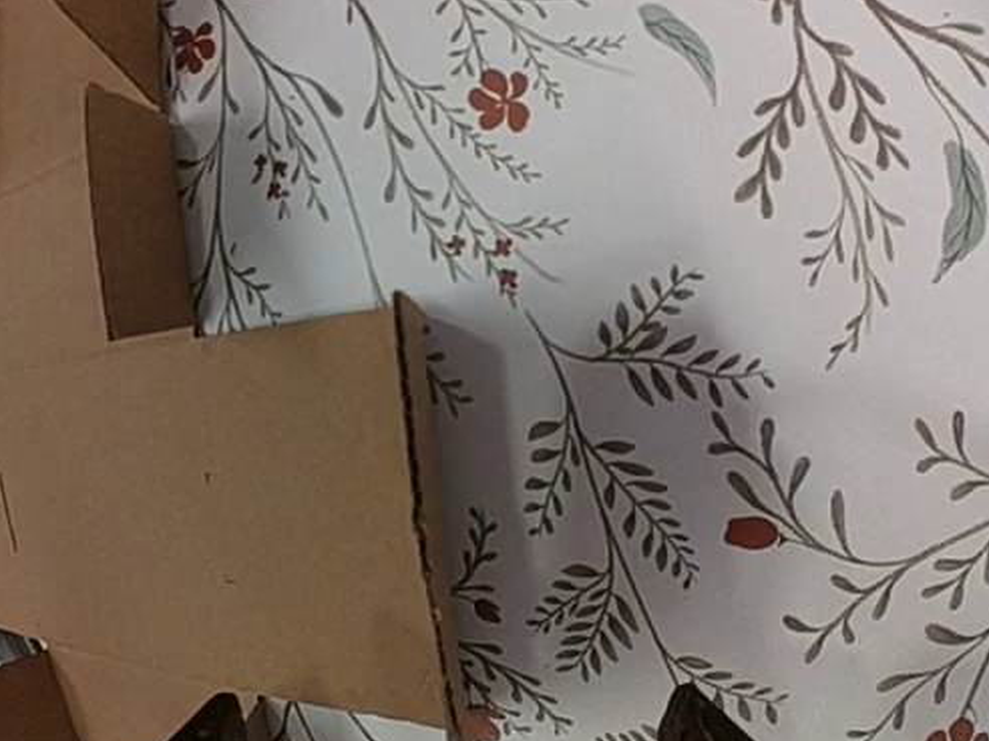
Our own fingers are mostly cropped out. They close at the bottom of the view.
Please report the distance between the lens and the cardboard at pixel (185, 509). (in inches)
I'd say 6.8 inches.
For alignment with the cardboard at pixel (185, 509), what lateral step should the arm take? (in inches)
My estimate is 2.8 inches left.
